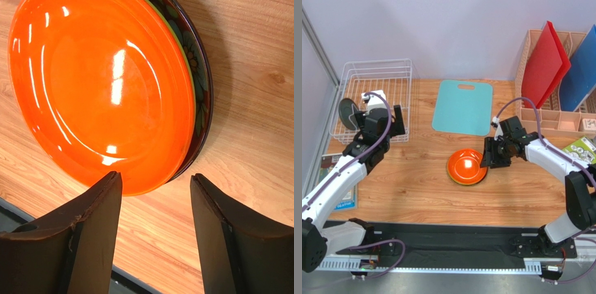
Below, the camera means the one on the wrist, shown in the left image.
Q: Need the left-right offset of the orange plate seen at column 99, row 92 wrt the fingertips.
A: Left: 40 mm.
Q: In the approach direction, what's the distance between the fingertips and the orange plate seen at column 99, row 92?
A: 70 mm.
